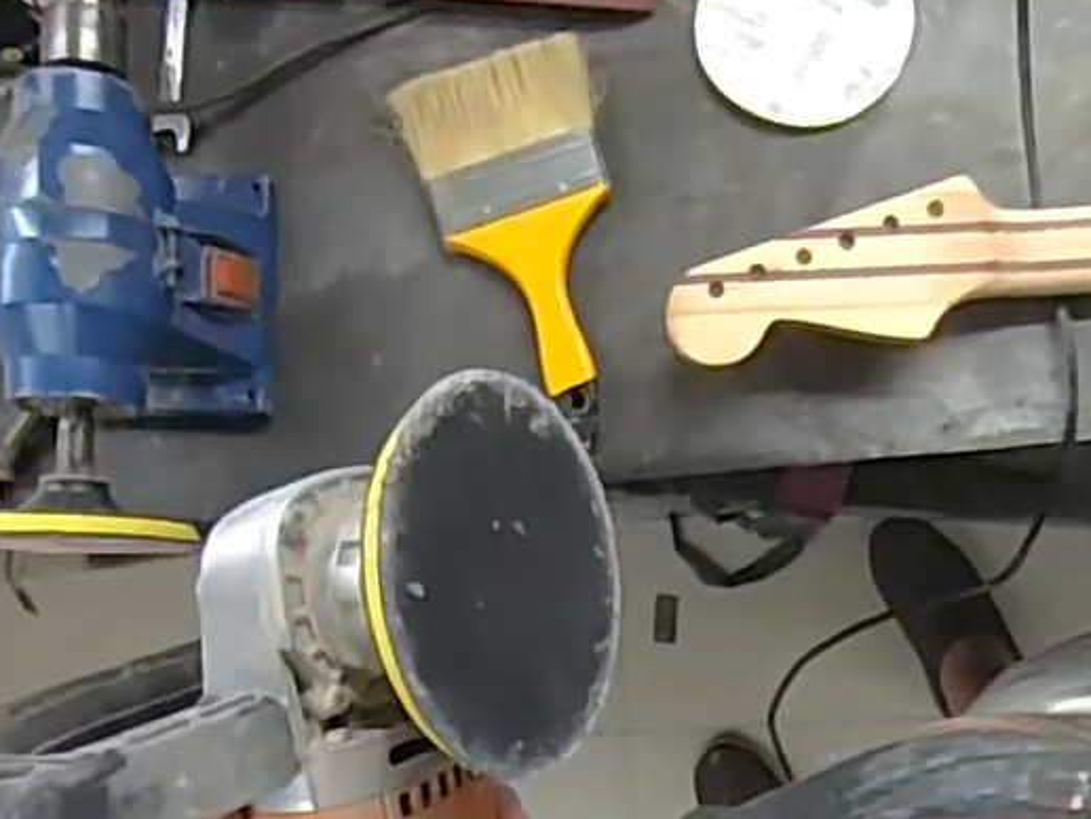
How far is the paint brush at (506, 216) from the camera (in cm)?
69.4
